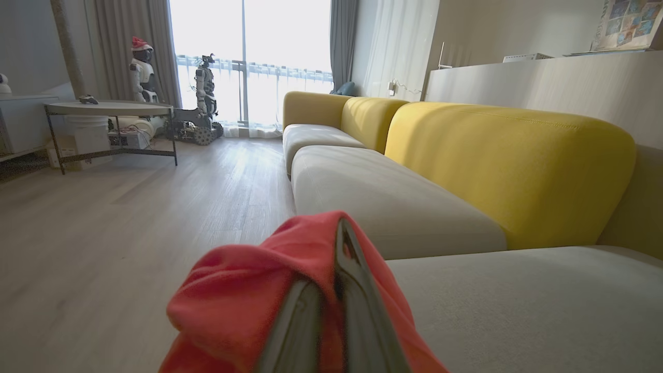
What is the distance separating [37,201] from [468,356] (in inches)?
79.57

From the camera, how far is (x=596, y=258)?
558 millimetres

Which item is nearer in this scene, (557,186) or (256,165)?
(557,186)

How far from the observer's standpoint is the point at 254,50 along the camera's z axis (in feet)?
11.23

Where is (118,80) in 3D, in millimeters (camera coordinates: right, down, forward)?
(-2432, -1212, 2903)

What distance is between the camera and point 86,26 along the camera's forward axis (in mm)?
2490

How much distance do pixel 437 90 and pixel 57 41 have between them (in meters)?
3.18

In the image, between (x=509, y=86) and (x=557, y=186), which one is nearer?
(x=557, y=186)

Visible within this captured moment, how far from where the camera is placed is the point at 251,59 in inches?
135.69

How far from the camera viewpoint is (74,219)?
1.18m

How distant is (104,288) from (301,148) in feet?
3.54

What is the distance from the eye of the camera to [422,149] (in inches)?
48.42

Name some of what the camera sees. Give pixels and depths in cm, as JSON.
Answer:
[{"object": "low table", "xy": [109, 109], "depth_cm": 171.3}]

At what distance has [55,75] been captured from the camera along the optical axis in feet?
6.94

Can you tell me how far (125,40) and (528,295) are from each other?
398.2cm

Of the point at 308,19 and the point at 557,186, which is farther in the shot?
the point at 308,19

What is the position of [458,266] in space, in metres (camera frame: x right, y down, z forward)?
(0.245, 0.153, 0.491)

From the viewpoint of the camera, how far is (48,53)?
205.3 cm
